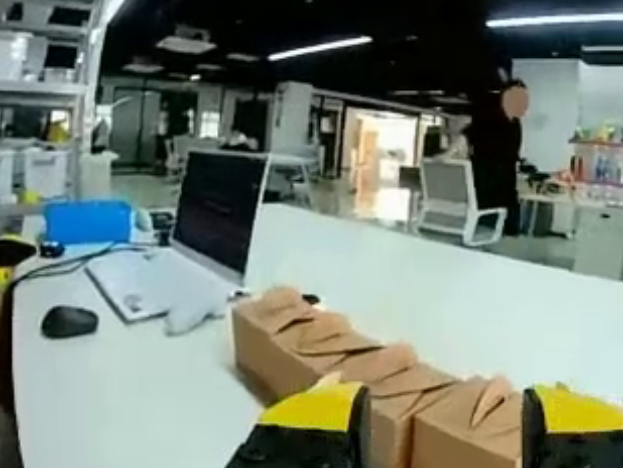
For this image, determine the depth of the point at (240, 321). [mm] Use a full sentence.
The camera is separated from the point at (240, 321) by 524mm.
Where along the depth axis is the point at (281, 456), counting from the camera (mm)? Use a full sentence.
Measured from the camera, the point at (281, 456) is 76mm away.
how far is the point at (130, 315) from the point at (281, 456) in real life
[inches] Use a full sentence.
Measured point to point, the point at (281, 456) and the point at (130, 315) are 25.4in apart.
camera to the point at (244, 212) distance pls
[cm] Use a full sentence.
The range from the camera to the point at (244, 212) is 79.5cm.
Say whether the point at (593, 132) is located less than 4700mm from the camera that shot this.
Yes.
